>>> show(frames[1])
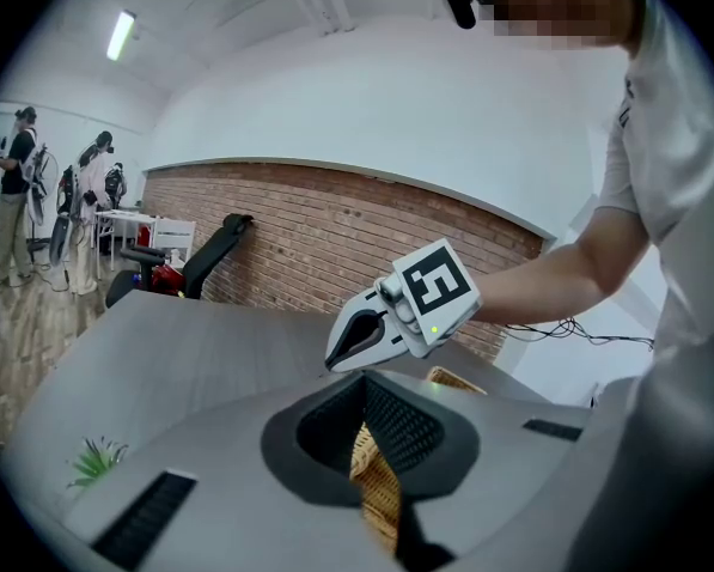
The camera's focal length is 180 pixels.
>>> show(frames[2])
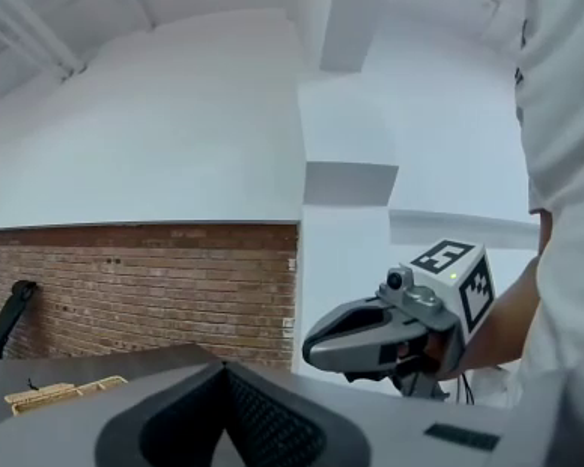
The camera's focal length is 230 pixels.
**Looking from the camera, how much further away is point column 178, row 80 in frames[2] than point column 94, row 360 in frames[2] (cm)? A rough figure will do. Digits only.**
57

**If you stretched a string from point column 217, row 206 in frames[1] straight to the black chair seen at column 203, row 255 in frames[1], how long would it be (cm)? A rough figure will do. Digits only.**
61

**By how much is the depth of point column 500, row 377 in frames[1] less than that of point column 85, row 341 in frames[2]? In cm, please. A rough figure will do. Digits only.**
45

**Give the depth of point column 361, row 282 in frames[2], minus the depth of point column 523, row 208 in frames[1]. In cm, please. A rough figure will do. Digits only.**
42

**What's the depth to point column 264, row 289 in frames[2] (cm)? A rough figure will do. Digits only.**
119

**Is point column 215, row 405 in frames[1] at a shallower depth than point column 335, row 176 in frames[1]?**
Yes

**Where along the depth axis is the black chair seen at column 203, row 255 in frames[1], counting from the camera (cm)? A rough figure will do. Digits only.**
103

